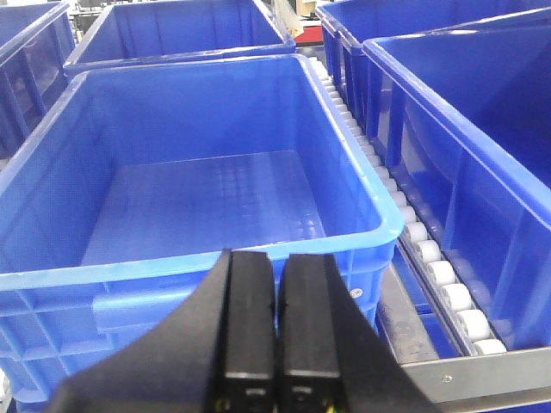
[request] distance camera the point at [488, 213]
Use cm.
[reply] Roughly 38.4 cm.
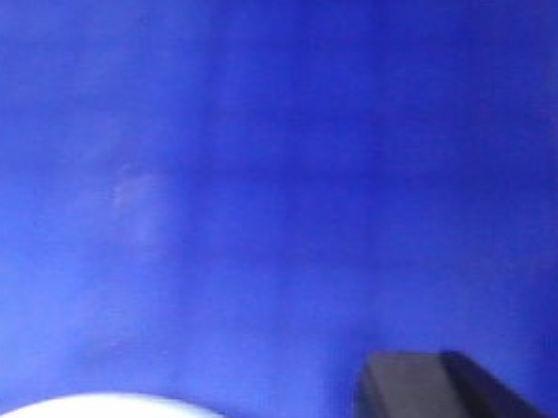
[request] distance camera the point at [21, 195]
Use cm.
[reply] Roughly 37.6 cm.
